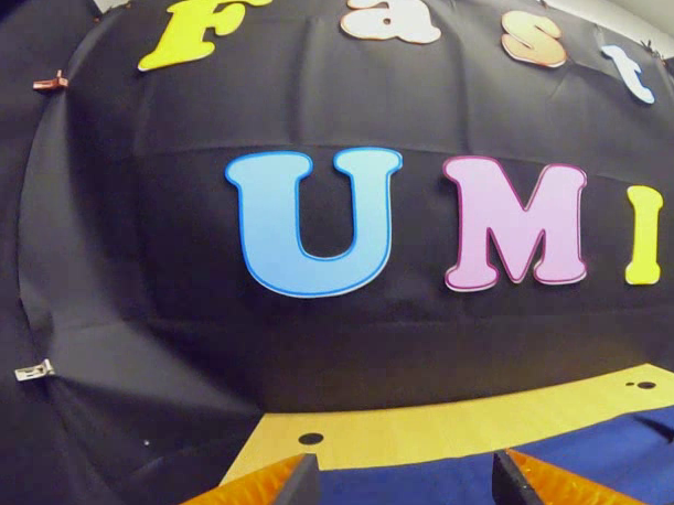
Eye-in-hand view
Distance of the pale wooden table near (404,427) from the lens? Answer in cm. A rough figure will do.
63
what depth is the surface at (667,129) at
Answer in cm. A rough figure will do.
63
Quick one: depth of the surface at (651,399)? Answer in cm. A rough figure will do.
49
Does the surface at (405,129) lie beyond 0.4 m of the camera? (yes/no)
yes
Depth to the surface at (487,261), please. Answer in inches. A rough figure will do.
25
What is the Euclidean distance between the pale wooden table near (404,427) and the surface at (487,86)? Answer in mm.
845
